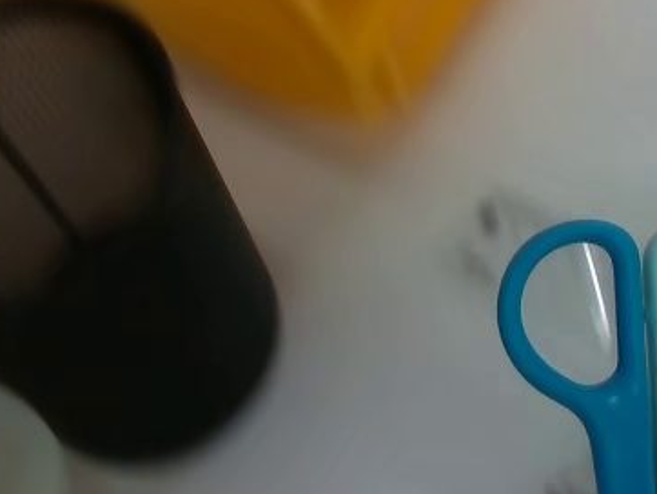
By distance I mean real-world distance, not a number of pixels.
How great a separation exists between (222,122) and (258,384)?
95 millimetres

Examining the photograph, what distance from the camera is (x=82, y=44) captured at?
27.7cm

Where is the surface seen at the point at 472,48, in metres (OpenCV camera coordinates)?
(0.048, -0.066, 0.363)

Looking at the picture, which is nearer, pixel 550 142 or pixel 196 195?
pixel 196 195

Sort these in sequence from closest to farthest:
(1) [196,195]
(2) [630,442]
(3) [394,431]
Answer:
1. (2) [630,442]
2. (1) [196,195]
3. (3) [394,431]

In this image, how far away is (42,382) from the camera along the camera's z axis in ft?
0.885

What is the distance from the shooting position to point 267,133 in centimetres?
36.3

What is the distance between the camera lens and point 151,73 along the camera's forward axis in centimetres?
27.1

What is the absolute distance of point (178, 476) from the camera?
317 mm

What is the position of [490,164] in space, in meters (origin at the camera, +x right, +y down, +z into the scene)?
(0.051, -0.026, 0.342)

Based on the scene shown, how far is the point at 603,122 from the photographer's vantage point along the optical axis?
0.341 m

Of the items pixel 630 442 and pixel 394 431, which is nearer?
pixel 630 442

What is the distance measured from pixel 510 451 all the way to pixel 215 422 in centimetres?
8.2

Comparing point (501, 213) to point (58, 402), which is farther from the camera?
point (501, 213)

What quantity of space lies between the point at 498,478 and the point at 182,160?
0.123m

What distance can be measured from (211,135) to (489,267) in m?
0.105

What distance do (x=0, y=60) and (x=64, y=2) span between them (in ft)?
0.069

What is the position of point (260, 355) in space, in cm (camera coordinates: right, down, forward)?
(-1.9, 3.1, 31.7)

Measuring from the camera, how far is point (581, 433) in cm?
30.0

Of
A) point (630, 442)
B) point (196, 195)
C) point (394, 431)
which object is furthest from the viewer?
point (394, 431)

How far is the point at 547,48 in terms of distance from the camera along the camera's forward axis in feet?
1.171

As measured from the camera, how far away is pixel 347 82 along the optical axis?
316mm

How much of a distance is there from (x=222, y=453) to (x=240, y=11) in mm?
125
